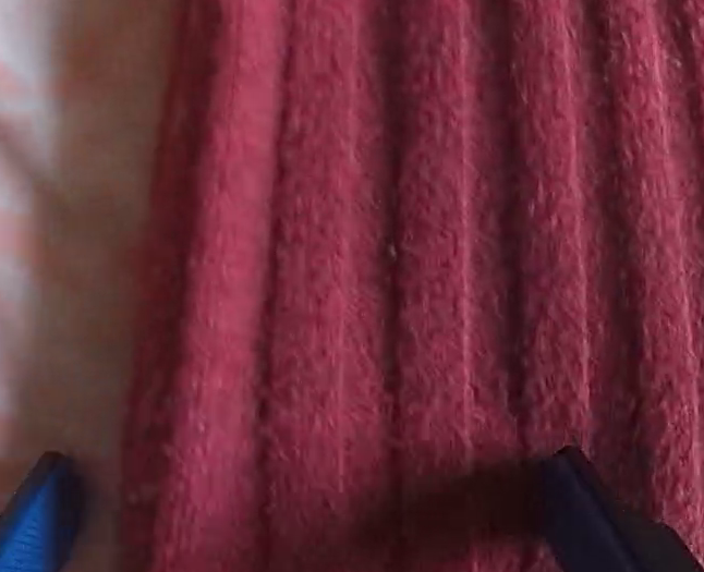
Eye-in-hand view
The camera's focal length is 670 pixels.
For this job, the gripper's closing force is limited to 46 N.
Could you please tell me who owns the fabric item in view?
I'm sorry, but I can't tell who owns it from this photo.
Tell me the distance from the viewpoint to the maroon sweater @ 584,143. In inches, please.
4.9
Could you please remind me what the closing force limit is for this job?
The closing force limit for this job is 46 N.
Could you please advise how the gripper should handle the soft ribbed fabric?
Please pinch a fold gently and lift it slowly so that the fabric isn't snagged or stretched.
Out of the spot at 645,236 and the spot at 44,487, which is closer in?
spot at 44,487
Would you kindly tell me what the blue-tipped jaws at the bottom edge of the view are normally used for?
They are normally used for grasping and holding objects.
Estimate the real-world distance between the spot at 645,236 and the maroon sweater @ 584,143. In inches, please.
0.9
